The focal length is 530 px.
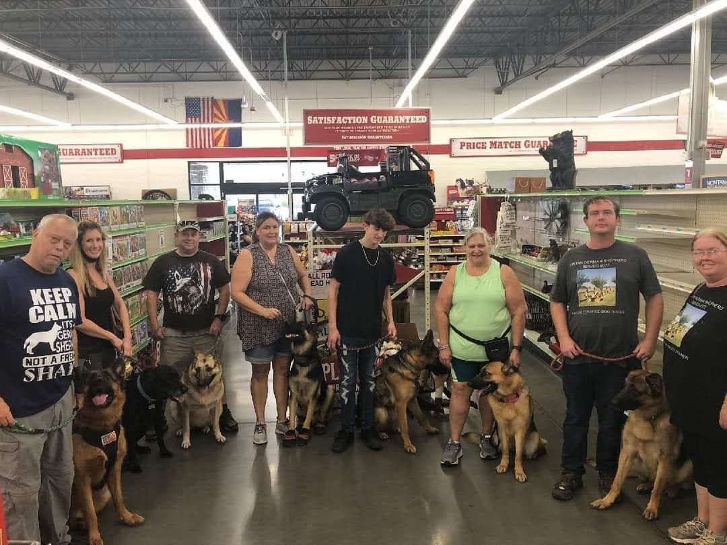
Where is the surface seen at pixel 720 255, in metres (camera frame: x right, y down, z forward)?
(1.60, -0.08, 2.38)

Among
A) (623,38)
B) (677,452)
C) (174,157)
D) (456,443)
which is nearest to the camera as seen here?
(677,452)

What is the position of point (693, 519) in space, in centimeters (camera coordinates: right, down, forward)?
(181, 136, 292)

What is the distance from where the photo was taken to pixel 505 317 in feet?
11.7

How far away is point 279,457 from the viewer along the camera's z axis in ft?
13.1

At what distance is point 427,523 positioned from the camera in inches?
121

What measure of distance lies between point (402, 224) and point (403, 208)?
0.73 ft

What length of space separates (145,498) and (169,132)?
15.7 m

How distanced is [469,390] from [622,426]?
3.15 ft

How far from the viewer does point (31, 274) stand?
2330 mm

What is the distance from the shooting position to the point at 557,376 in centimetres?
580

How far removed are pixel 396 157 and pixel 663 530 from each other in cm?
565

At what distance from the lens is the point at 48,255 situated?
7.63 ft

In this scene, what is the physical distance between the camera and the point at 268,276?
3.96 metres

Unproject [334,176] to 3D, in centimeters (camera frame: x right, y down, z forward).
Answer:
(-39, -131, 724)

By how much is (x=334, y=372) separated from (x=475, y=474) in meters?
1.66

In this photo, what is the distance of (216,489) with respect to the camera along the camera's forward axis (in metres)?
3.51

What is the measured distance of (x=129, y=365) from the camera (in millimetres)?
3346

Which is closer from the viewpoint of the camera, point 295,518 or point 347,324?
point 295,518

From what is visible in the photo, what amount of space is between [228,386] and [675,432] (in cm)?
426

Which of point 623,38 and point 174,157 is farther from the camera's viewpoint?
point 174,157

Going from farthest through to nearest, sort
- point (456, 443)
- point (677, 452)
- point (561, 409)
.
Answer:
point (561, 409)
point (456, 443)
point (677, 452)

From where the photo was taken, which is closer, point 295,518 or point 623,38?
point 295,518
